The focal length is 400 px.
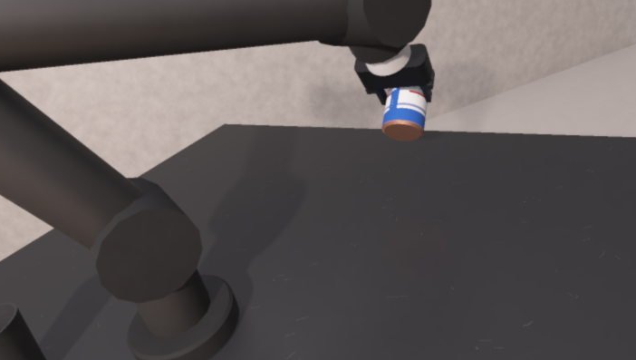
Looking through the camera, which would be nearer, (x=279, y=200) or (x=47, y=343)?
(x=47, y=343)

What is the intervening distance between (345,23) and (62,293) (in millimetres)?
641

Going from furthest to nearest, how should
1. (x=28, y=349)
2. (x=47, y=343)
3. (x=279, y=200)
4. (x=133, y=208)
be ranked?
1. (x=279, y=200)
2. (x=47, y=343)
3. (x=28, y=349)
4. (x=133, y=208)

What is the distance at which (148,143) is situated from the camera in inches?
94.10

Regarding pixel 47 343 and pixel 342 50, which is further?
pixel 342 50

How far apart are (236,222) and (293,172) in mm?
188

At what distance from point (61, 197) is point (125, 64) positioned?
6.904 feet

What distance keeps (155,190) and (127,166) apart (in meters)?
2.170

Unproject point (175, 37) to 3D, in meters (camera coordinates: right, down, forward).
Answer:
(-0.134, -0.133, 0.365)

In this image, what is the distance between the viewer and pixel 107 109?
2.236m

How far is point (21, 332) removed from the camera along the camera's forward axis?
47.9cm

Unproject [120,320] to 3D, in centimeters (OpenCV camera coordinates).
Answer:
(-29.4, 20.8, 58.2)

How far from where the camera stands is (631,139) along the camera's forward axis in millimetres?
708

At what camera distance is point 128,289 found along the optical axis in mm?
412

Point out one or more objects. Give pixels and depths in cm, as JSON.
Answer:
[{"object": "can", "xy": [405, 113], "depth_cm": 62.1}]

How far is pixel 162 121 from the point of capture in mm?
2367

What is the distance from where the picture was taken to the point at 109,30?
333 mm

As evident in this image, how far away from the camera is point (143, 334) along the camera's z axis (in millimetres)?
500
